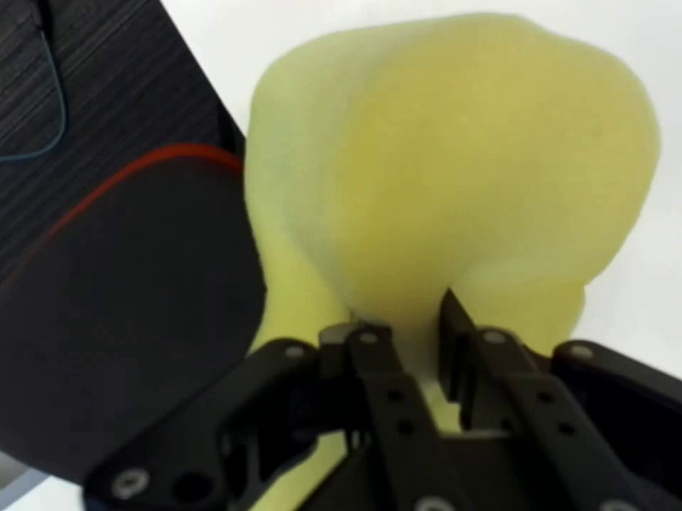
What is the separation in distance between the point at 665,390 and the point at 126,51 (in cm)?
96.2

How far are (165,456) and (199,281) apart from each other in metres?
0.503

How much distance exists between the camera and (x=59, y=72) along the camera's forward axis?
872 mm

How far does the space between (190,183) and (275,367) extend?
1.500 ft

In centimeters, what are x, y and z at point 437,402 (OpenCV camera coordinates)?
(2.7, 4.1, 14.8)

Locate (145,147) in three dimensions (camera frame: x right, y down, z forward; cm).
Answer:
(-35.9, -19.8, 93.8)

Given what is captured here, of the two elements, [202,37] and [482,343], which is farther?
[202,37]

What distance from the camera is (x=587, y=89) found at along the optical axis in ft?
0.433

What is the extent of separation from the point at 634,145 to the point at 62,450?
2.231ft

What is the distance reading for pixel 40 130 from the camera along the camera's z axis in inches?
35.36

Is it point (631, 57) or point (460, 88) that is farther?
point (631, 57)

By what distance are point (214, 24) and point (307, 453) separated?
173 millimetres

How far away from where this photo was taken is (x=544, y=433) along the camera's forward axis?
0.089 metres

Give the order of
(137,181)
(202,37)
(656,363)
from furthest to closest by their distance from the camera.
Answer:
(137,181), (656,363), (202,37)

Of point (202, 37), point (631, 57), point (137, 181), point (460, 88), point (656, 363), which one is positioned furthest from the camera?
point (137, 181)

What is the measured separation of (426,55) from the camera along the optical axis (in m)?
0.119

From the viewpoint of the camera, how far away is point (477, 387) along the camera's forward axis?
4.71 inches

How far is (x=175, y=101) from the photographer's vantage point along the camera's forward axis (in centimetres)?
91.9

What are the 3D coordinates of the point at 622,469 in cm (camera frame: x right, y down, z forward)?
(4.1, 3.1, 7.9)

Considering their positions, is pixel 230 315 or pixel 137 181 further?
pixel 230 315

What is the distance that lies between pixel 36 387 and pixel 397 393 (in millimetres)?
612

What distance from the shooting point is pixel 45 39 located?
0.852m

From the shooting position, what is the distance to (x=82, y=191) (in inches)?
37.21
